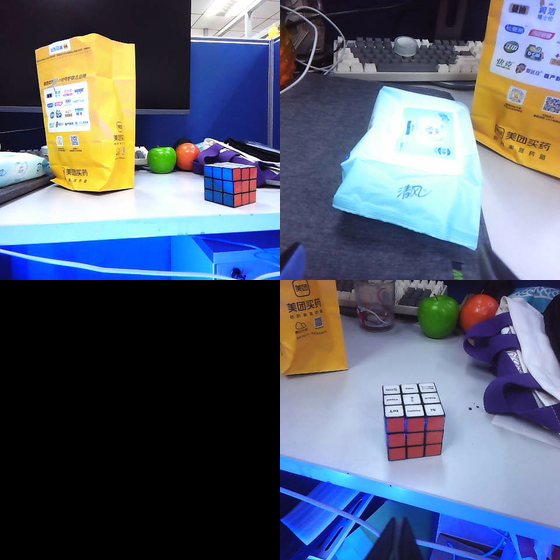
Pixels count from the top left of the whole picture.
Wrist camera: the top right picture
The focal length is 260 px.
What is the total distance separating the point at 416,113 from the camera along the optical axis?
306mm

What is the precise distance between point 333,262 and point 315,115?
0.219 m

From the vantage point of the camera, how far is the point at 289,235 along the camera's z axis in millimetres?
217

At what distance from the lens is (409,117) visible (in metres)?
0.299

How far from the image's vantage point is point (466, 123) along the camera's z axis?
30.5 cm

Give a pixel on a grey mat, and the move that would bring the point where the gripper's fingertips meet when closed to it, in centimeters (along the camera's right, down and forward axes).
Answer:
(288, 169), offset (-12.7, -0.7, 18.1)

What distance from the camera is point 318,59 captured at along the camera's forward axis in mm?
508

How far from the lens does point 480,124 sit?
372 millimetres

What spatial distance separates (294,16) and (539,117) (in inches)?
16.18

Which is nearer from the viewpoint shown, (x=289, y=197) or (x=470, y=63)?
(x=289, y=197)

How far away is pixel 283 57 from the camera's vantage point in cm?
39.9

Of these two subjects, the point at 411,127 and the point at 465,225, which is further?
the point at 411,127

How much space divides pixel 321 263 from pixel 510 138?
0.864ft

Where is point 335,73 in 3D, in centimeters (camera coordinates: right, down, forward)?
(-15.1, -11.8, 47.2)

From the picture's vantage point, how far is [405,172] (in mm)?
225

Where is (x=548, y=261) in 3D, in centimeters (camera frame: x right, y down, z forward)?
(11.9, 11.2, 24.7)

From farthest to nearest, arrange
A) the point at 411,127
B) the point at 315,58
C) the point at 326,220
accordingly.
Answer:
the point at 315,58
the point at 411,127
the point at 326,220

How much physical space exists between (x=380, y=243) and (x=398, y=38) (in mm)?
442
